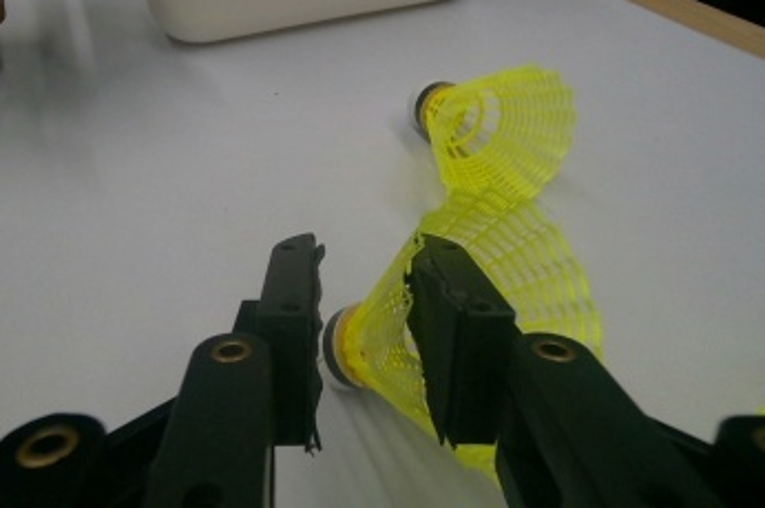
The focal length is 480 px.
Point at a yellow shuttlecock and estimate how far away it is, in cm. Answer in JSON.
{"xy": [502, 160], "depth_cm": 22.8}
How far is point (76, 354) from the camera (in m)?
0.172
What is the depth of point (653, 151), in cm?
24.4
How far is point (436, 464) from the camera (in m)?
0.146
